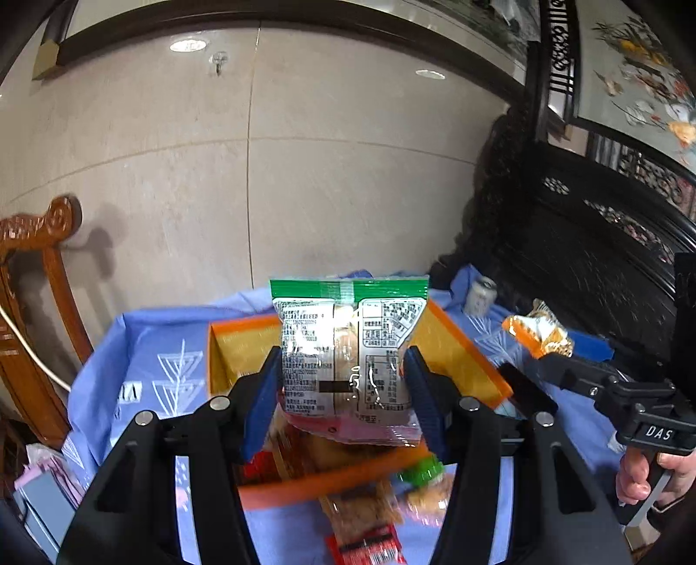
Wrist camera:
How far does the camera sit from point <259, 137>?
14.4in.
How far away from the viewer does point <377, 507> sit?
8.4in.
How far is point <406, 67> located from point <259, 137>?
12.1in.
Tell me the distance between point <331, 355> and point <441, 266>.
20.3in.
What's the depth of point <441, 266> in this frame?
22.3in.
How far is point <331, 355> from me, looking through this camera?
4.2in.
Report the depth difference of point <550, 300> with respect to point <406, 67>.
3.9in.
